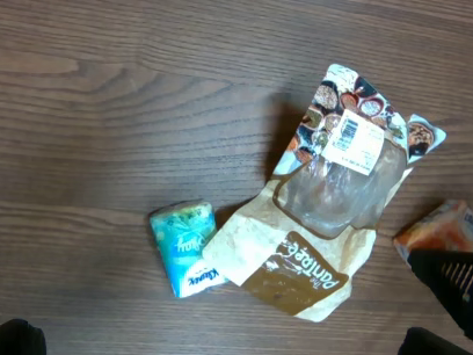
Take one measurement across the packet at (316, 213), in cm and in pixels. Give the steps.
Actual size ~ 18.9 cm
Opposite edges: (260, 297), (390, 104)
Size in pixels = sqrt((390 - 260)**2 + (297 - 104)**2) = 233 px
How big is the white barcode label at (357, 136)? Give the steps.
Actual size ~ 3.8 cm
Opposite edges: (344, 165), (366, 120)
Size in pixels = sqrt((366 - 344)**2 + (165 - 120)**2) = 50 px
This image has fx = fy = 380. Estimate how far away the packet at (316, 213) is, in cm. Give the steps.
Depth = focal length * actual size / size in pixels = 380 * 18.9 / 233 = 30.8 cm
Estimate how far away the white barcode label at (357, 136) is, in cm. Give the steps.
Depth = focal length * actual size / size in pixels = 380 * 3.8 / 50 = 28.9 cm
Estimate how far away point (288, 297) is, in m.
0.321
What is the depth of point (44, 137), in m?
0.312
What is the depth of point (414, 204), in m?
0.379
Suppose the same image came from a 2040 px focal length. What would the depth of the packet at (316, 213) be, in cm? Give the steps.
Depth = focal length * actual size / size in pixels = 2040 * 18.9 / 233 = 165.5 cm
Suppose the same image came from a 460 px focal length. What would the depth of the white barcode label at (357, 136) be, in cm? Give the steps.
Depth = focal length * actual size / size in pixels = 460 * 3.8 / 50 = 35.0 cm
